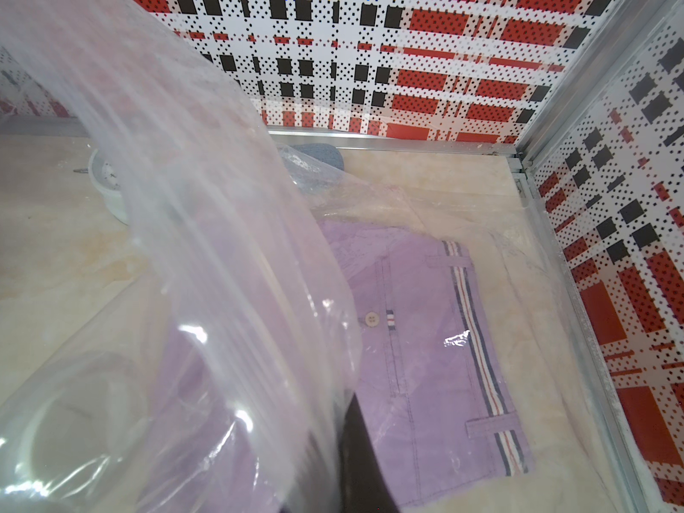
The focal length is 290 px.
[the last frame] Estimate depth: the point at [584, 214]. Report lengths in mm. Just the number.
399
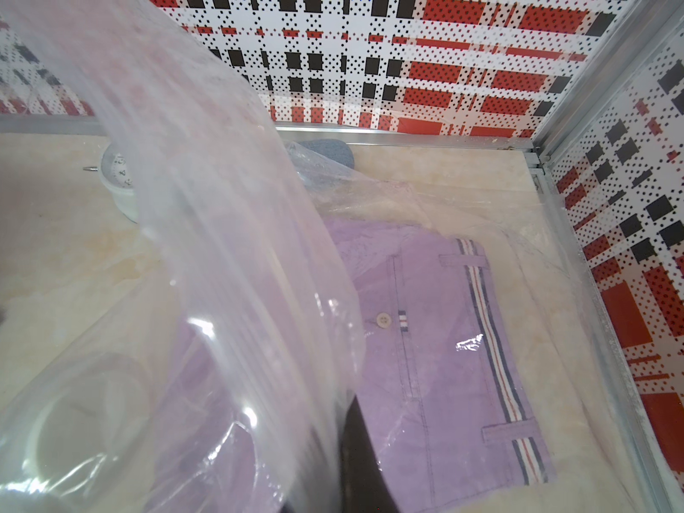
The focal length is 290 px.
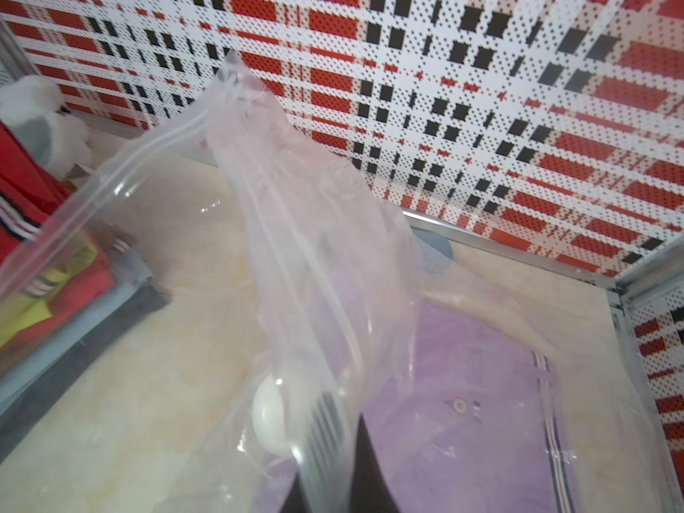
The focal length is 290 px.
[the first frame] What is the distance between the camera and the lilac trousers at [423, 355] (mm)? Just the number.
312
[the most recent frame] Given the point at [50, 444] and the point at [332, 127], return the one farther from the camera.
point at [332, 127]
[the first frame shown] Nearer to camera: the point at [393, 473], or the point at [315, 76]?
point at [393, 473]
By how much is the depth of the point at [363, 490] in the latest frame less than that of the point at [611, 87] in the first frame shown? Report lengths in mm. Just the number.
301
